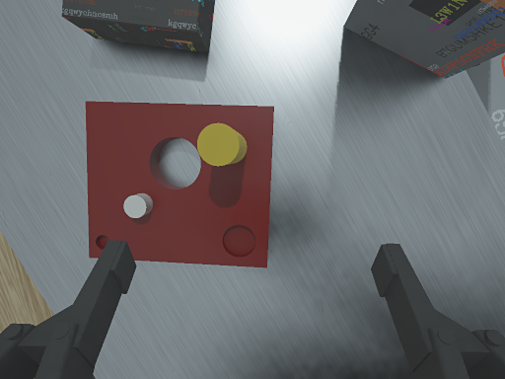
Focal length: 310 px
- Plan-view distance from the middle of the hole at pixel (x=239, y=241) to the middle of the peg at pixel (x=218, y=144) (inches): 3.1
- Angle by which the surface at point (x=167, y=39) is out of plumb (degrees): 0
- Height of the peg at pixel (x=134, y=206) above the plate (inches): 0.6
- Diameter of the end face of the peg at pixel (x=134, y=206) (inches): 0.7
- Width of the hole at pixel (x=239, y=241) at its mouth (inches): 1.1
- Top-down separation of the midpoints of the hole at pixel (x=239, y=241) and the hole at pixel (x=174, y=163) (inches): 3.3
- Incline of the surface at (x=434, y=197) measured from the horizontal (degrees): 0
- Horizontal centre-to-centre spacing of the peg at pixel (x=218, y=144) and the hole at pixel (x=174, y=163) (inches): 1.9
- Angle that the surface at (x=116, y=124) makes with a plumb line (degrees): 90
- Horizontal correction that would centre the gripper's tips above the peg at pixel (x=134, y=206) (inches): 4.0
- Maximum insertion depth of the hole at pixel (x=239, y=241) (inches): 0.3
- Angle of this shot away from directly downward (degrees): 7
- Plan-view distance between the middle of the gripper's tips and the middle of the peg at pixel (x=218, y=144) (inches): 2.2
